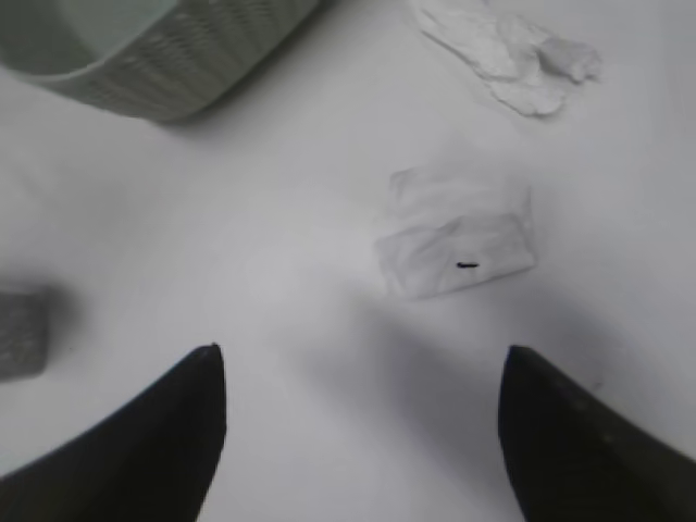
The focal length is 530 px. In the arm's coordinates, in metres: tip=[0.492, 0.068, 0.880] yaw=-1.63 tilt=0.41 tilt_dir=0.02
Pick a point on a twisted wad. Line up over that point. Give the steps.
Twisted wad: pixel (509, 56)
Going straight down, the gripper lands at: (365, 334)
Offset right in the picture ≈ 0.064 m
Offset up in the picture ≈ 0.124 m
Picture right, in the arm's axes = (cos(yaw), sin(yaw)) = (cos(-1.63), sin(-1.63)) = (-0.059, -0.998)
Picture up, in the arm's axes = (-sin(yaw), cos(yaw)) = (0.998, -0.059)
Move = offset right × picture right + offset up × picture up = 0.064 × (-0.059, -0.998) + 0.124 × (0.998, -0.059) = (0.120, -0.071) m
Target = tip + move = (0.492, 0.068) + (0.120, -0.071) = (0.612, -0.003) m
Length of the move = √(0.120² + (-0.071)²) = 0.139 m
Lined up to begin with (within 0.02 m)? 0.139 ≥ 0.02, so no
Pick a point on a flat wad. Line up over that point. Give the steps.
Flat wad: pixel (457, 234)
Going straight down, the gripper lands at: (365, 334)
Offset right in the picture ≈ 0.040 m
Offset up in the picture ≈ 0.043 m
Picture right, in the arm's axes = (cos(yaw), sin(yaw)) = (cos(-1.63), sin(-1.63)) = (-0.059, -0.998)
Picture up, in the arm's axes = (-sin(yaw), cos(yaw)) = (0.998, -0.059)
Move = offset right × picture right + offset up × picture up = 0.040 × (-0.059, -0.998) + 0.043 × (0.998, -0.059) = (0.041, -0.042) m
Target = tip + move = (0.492, 0.068) + (0.041, -0.042) = (0.533, 0.026) m
Length of the move = √(0.041² + (-0.042)²) = 0.059 m
Lined up to begin with (within 0.02 m)? 0.059 ≥ 0.02, so no
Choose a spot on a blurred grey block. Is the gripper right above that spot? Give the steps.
Blurred grey block: pixel (21, 332)
Going straight down, the gripper lands at: (365, 334)
Offset right in the picture ≈ -0.146 m
Offset up in the picture ≈ -0.001 m
Picture right, in the arm's axes = (cos(yaw), sin(yaw)) = (cos(-1.63), sin(-1.63)) = (-0.059, -0.998)
Picture up, in the arm's axes = (-sin(yaw), cos(yaw)) = (0.998, -0.059)
Move = offset right × picture right + offset up × picture up = -0.146 × (-0.059, -0.998) + (-0.001) × (0.998, -0.059) = (0.008, 0.146) m
Target = tip + move = (0.492, 0.068) + (0.008, 0.146) = (0.500, 0.214) m
Length of the move = √(0.008² + 0.146²) = 0.146 m
Lined up (within 0.02 m)? 0.146 ≥ 0.02, so no
